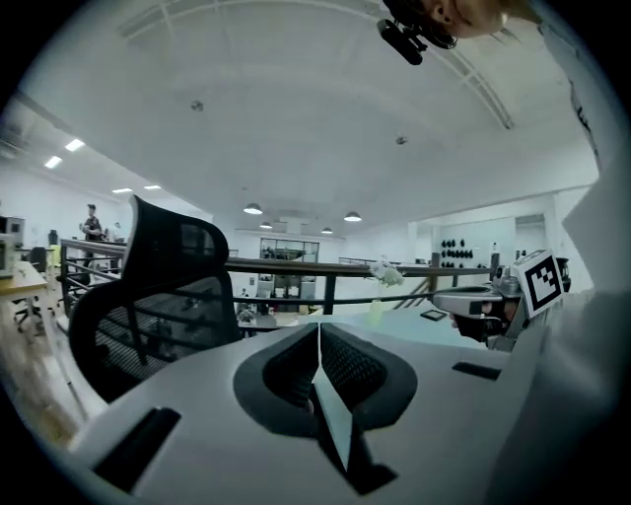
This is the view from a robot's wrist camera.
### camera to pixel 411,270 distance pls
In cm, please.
approximately 98 cm

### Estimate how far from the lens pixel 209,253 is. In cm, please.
approximately 39 cm

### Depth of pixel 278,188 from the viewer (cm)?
approximately 450 cm

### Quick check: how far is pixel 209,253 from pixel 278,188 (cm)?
approximately 467 cm

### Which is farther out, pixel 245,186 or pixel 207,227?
pixel 245,186

